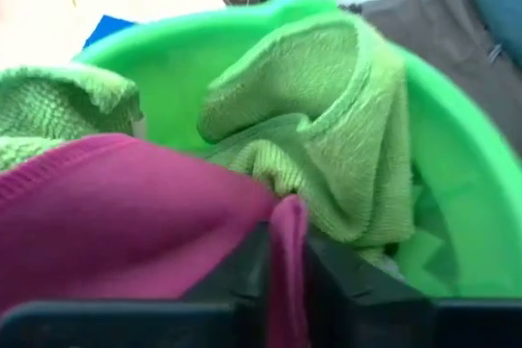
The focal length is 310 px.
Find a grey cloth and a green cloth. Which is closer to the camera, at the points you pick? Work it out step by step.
Grey cloth: pixel (435, 27), depth ≈ 53.4 cm
Green cloth: pixel (304, 121), depth ≈ 11.8 cm
Comparison: 11.8 < 53.4
Closer to the camera: green cloth
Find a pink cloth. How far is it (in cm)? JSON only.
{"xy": [110, 221], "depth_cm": 8.4}
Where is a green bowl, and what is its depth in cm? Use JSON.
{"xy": [479, 251], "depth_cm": 10.2}
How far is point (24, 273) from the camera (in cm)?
7.8
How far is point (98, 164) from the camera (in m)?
0.083
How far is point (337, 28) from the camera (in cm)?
10.9
